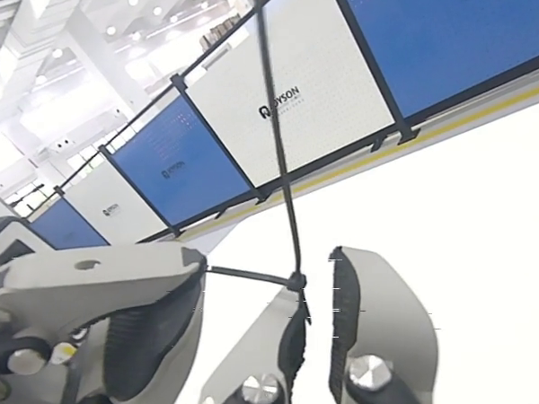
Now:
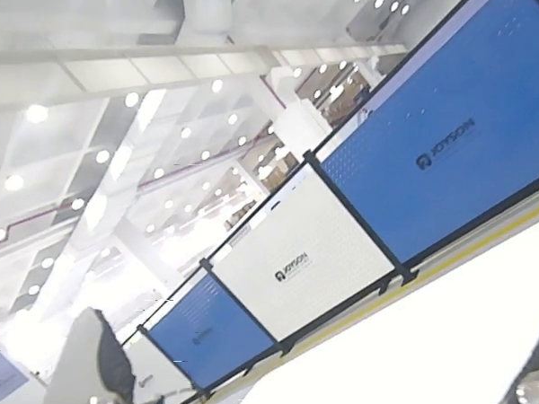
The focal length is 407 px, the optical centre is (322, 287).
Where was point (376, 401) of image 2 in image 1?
[413, 264]
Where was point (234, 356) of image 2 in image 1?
[206, 197]
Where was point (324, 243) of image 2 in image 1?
[320, 79]
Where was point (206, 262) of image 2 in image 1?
[179, 80]
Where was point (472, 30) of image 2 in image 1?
out of view
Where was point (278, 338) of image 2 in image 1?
[255, 183]
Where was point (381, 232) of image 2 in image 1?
[387, 74]
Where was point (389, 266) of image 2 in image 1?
[389, 118]
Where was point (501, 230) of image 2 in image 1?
[524, 93]
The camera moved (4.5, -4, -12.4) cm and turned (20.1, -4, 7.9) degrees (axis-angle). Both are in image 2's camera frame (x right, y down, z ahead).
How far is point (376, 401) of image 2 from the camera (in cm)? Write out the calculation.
Match in image 1: (413, 264)
Lens distortion: small
Without the rotation = (413, 264) rotated by (-20.1, 4, -7.9) degrees = (454, 395)
Parallax in x = 454 - 376 = 78 px
Pixels from centre = 454 - 322 = 132 px
Depth = (focal length * move right - pixels from centre * move ahead) / parallax = (407 * 4.5 - 132 * (-12.4)) / 78 = (1831.5 - (-1636.8)) / 78 = 3468.3 / 78 = 44.5 cm
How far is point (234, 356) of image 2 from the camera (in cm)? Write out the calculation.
Match in image 1: (206, 197)
Lens distortion: small
Without the rotation = (206, 197) rotated by (-20.1, 4, -7.9) degrees = (236, 356)
Parallax in x = 236 - 234 = 2 px, too small to triangulate
Depth: about 379.2 cm
